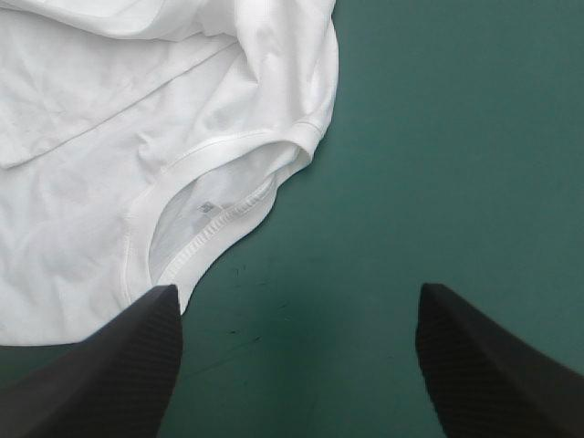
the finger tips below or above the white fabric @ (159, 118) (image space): below
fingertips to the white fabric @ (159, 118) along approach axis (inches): 11
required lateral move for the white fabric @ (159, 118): left
